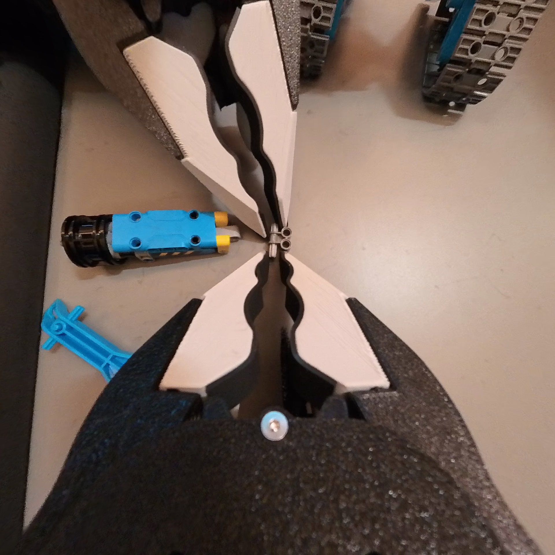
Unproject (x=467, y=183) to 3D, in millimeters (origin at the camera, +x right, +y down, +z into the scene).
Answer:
(138, -68, 169)

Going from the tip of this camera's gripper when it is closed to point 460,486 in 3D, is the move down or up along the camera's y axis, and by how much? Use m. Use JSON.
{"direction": "down", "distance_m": 0.056}

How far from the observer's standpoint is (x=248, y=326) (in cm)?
8.2

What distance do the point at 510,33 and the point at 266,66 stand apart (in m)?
0.154

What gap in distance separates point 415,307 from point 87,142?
0.854ft

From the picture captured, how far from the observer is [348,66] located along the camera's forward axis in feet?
0.630

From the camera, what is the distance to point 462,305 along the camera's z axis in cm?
15.0

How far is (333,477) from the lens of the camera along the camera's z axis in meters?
0.044

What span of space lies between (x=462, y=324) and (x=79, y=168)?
0.927 feet

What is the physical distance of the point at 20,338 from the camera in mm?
133

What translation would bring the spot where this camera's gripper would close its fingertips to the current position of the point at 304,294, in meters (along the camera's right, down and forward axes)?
(0.012, 0.022, -0.055)

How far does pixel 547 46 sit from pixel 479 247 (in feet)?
0.663

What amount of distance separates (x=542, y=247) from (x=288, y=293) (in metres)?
0.185

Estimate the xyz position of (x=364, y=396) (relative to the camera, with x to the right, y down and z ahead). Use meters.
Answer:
(0.023, 0.031, 0.061)

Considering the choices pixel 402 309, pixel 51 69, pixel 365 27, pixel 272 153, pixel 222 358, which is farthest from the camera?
pixel 365 27

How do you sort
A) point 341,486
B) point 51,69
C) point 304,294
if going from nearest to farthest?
point 341,486, point 304,294, point 51,69

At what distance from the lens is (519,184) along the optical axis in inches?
6.64

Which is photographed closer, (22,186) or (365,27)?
(22,186)

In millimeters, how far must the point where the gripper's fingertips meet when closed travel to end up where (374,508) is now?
126

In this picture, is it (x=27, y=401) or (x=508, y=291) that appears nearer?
(x=27, y=401)

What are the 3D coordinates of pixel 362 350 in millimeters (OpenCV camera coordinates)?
(27, 23, 73)

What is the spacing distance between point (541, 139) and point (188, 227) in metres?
0.268

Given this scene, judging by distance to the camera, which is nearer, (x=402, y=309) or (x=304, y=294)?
(x=304, y=294)

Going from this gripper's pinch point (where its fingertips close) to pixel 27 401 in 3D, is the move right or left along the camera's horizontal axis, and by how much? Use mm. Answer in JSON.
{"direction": "left", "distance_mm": 139}

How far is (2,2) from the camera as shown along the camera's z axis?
14.9 cm

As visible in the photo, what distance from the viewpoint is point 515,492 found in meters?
0.127

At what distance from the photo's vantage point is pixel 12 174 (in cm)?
14.8
